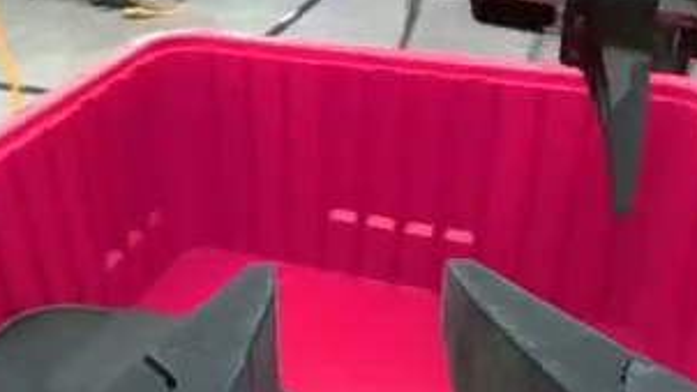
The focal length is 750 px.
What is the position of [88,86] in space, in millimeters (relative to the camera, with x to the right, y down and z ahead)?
(-179, -75, 498)

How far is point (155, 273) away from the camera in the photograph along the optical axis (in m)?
0.618

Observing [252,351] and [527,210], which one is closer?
[252,351]

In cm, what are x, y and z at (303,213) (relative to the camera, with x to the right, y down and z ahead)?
(-3.9, 1.4, 62.2)

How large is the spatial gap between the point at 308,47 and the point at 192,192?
166 millimetres

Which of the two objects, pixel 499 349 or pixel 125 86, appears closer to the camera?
pixel 499 349

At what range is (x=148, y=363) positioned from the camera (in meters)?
0.073

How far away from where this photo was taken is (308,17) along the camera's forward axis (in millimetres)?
3799

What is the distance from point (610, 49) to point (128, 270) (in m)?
0.418

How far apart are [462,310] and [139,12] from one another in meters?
4.081

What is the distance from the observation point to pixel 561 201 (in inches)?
21.57

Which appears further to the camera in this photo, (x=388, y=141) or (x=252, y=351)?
(x=388, y=141)

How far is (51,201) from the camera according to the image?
47.4 cm

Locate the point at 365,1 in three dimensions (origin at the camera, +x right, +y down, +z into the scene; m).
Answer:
(0.086, -1.055, 4.005)

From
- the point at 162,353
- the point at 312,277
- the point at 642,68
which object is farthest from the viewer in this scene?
the point at 312,277

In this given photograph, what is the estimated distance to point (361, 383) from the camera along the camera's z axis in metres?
0.530

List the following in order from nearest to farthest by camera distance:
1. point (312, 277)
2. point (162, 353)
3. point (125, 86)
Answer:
point (162, 353) < point (125, 86) < point (312, 277)

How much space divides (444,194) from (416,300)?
0.094 meters

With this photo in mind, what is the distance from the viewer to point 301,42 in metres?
0.563

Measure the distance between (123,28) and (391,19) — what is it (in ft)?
4.460

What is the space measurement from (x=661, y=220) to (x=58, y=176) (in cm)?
39.8

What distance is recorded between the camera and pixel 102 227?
0.535 meters

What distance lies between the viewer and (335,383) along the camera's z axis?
0.529 m
